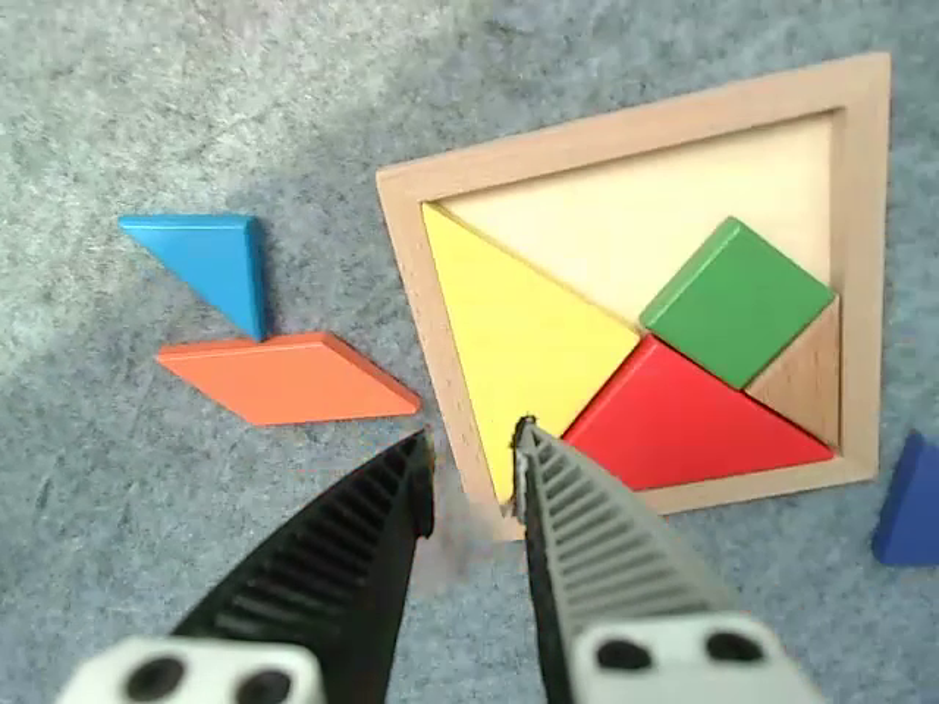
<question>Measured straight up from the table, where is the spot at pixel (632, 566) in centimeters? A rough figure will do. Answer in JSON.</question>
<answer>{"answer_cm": 10}</answer>
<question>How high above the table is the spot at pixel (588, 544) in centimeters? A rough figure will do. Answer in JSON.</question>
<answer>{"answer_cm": 10}</answer>
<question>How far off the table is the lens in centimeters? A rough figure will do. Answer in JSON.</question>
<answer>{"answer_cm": 17}</answer>
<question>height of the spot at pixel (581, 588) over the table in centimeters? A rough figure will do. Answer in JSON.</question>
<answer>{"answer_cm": 11}</answer>
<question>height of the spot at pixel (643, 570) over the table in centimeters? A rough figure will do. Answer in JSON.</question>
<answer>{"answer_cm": 10}</answer>
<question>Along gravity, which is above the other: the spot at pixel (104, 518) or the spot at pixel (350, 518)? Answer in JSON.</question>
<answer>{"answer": "spot at pixel (350, 518)"}</answer>
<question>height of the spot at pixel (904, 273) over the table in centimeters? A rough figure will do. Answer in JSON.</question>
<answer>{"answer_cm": 0}</answer>
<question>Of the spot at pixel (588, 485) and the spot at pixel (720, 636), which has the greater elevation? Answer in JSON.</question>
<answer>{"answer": "spot at pixel (720, 636)"}</answer>
